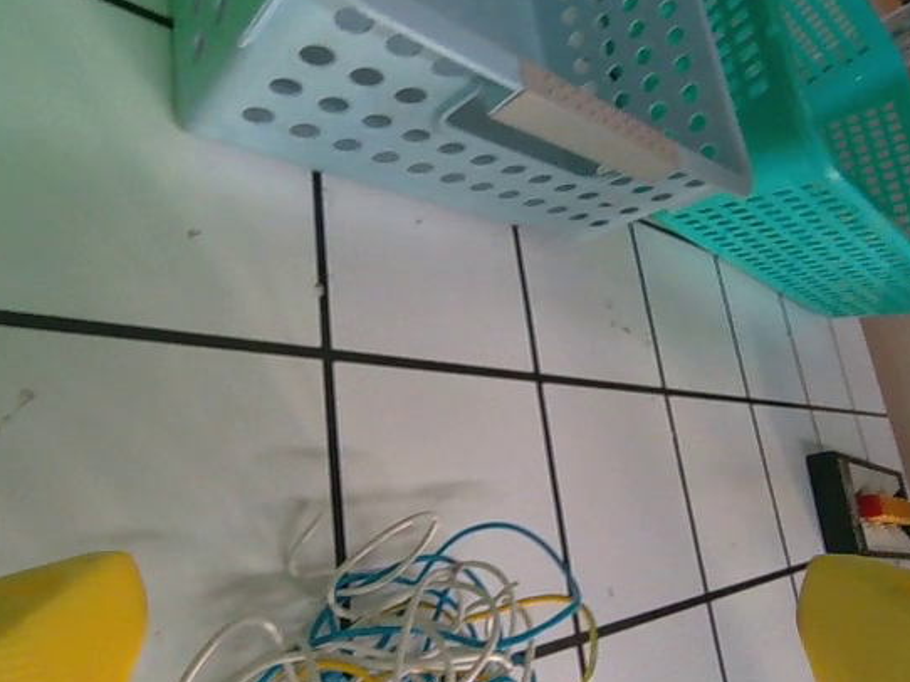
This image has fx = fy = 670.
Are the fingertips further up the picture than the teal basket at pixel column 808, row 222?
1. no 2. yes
1.
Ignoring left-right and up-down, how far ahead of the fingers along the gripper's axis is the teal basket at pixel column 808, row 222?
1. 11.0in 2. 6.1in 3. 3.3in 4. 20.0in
1.
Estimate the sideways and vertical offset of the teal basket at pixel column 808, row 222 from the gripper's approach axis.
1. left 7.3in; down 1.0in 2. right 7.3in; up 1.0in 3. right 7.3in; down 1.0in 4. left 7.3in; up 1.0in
3.
